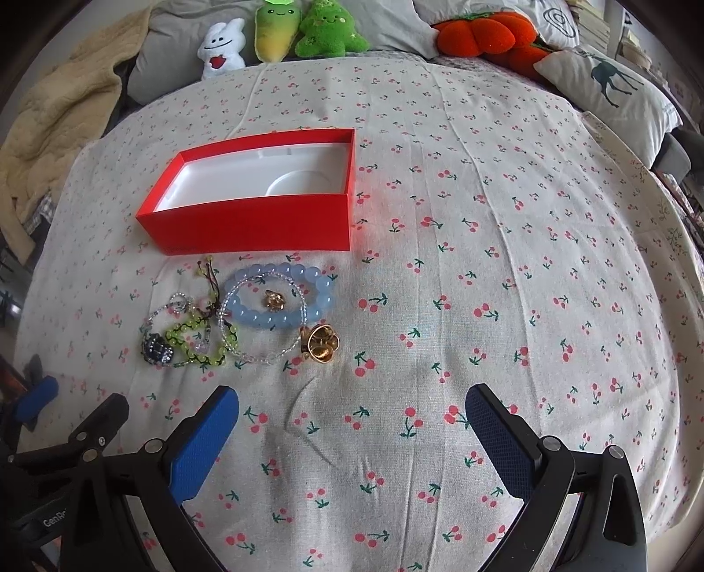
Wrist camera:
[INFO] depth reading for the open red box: 17.2 cm
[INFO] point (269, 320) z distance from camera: 17.9 cm
